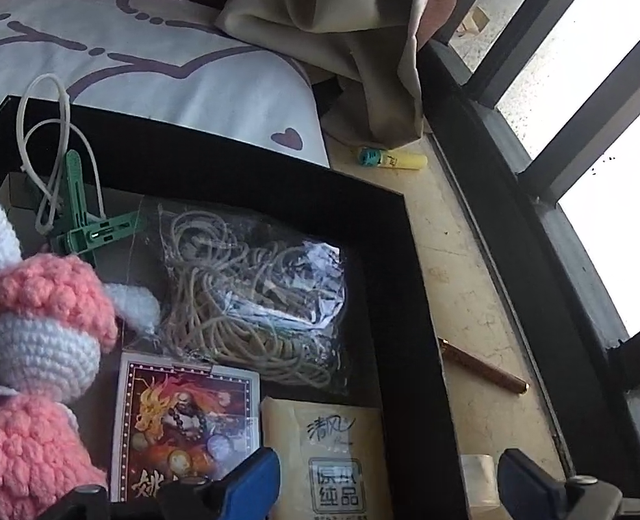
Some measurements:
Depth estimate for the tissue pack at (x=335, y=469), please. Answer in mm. 179 mm
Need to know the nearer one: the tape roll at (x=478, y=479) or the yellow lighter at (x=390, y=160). The tape roll
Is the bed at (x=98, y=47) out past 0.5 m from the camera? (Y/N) N
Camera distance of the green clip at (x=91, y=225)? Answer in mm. 187 mm
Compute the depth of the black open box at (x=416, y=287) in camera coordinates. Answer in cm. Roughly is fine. 21 cm
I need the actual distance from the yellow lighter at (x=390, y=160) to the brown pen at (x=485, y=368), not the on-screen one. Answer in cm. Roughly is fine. 23 cm
